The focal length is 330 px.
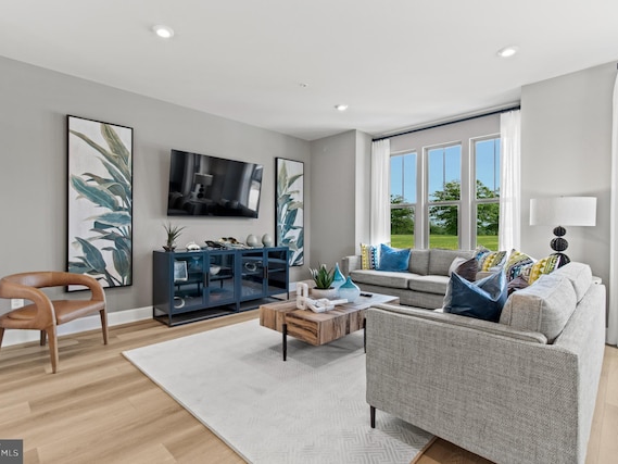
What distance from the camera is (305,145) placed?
584 cm

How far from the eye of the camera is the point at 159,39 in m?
2.66

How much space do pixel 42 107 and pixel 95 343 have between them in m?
2.34

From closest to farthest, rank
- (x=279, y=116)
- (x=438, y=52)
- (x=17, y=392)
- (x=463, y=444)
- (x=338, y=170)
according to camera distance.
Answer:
1. (x=463, y=444)
2. (x=17, y=392)
3. (x=438, y=52)
4. (x=279, y=116)
5. (x=338, y=170)

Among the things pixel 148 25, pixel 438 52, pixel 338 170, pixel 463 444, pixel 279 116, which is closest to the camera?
pixel 463 444

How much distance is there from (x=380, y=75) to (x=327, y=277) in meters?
2.13

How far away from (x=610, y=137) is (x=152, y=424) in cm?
443

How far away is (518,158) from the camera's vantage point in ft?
13.3

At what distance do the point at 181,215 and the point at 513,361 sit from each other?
3738 mm

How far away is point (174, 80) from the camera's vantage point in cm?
342

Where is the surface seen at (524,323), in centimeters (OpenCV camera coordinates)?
(90, 38, 142)

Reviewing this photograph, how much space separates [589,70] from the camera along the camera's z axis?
3.32 m

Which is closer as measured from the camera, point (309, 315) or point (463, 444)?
point (463, 444)

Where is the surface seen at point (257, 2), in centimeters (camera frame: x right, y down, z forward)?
(-36, -158, 225)

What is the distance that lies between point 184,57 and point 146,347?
2664mm

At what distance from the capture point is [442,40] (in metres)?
2.77

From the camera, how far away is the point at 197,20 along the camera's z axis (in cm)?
242

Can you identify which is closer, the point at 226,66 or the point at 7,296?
the point at 7,296

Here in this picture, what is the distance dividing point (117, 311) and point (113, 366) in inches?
48.7

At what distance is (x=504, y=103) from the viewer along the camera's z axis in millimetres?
4163

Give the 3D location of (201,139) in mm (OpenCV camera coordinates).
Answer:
(-1452, -1239, 4344)

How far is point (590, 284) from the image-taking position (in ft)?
7.46

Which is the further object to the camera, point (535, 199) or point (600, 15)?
point (535, 199)
